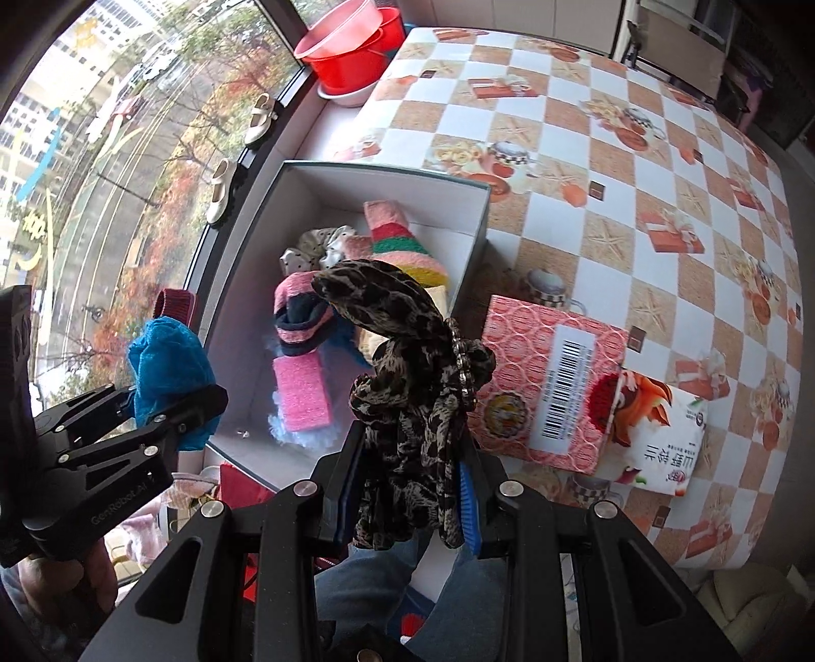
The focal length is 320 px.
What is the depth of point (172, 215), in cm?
203.6
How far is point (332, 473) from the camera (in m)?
0.088
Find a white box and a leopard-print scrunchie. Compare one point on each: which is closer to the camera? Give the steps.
White box: pixel (445, 210), depth ≈ 27.2 cm
Leopard-print scrunchie: pixel (408, 408), depth ≈ 10.4 cm
Comparison: 10.4 < 27.2
Closer to the camera: leopard-print scrunchie
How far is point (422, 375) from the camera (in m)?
0.100
